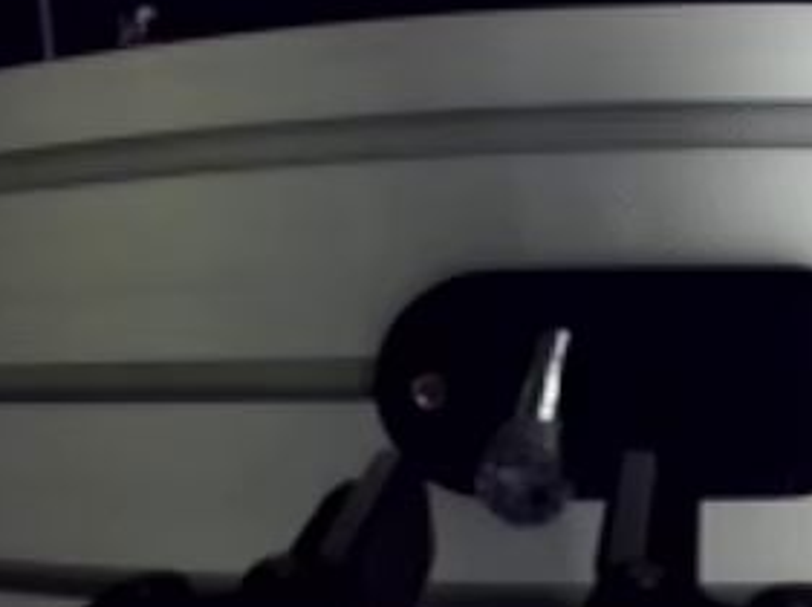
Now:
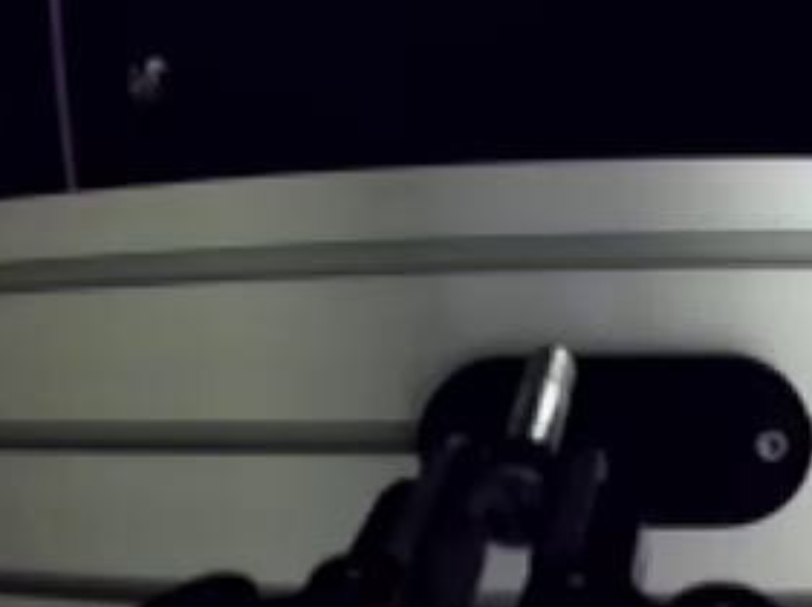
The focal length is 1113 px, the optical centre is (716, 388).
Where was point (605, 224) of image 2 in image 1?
[627, 89]
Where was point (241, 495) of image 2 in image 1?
[157, 456]
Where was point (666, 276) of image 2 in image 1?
[715, 159]
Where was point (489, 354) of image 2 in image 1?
[476, 266]
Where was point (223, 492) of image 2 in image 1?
[136, 453]
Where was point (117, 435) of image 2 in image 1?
[11, 381]
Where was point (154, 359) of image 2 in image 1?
[51, 283]
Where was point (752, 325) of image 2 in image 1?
out of view
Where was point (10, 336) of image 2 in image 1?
out of view
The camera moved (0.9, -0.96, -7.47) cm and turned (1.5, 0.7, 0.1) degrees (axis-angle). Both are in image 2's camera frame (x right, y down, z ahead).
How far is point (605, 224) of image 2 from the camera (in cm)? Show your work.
Same point in image 1: (627, 89)
Lens distortion: too large to triangulate
Depth by eye ≈ 28.5 cm
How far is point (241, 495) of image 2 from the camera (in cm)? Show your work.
Same point in image 1: (157, 456)
Lens distortion: too large to triangulate
Depth by eye ≈ 30.1 cm
